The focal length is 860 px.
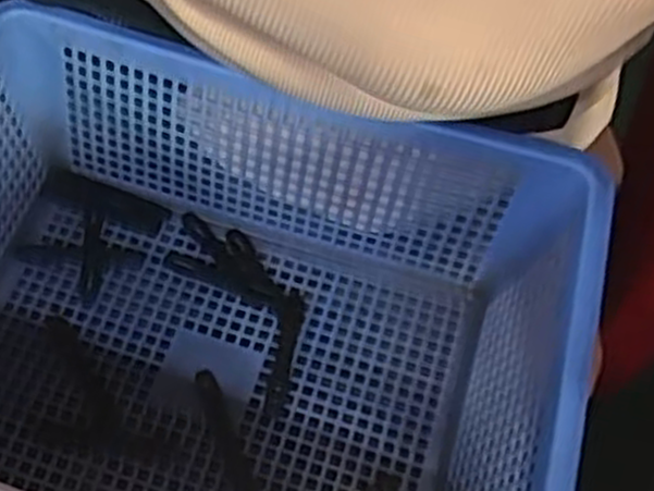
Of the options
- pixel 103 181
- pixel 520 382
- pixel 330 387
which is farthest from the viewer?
pixel 103 181

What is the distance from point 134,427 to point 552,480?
196 millimetres

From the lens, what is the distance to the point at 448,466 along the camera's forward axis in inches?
16.20

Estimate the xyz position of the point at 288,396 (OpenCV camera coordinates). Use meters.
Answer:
(-0.019, 0.076, 0.427)

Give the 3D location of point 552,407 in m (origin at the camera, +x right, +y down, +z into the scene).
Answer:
(0.087, 0.063, 0.342)

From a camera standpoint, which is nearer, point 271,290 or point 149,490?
point 149,490

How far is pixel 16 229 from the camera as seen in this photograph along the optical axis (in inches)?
17.79

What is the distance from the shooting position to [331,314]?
0.46 metres

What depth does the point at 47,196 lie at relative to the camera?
0.47m

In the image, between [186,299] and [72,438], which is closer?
[72,438]

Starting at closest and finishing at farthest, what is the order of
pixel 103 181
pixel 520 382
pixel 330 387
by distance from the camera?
pixel 520 382 < pixel 330 387 < pixel 103 181

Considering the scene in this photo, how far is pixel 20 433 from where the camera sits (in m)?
0.39

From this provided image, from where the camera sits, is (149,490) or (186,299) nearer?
(149,490)

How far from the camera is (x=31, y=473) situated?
38.4 centimetres

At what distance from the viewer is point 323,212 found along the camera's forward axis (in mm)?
452

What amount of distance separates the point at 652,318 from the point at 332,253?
0.558 ft

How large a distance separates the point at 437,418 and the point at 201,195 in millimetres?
171

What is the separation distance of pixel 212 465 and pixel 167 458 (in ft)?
0.07

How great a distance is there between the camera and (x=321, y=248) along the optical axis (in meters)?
0.47

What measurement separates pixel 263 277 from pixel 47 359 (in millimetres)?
123

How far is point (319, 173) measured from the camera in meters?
0.43

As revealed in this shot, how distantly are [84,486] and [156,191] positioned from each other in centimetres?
17.0

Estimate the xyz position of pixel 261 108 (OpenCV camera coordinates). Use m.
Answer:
(-0.032, -0.065, 0.417)
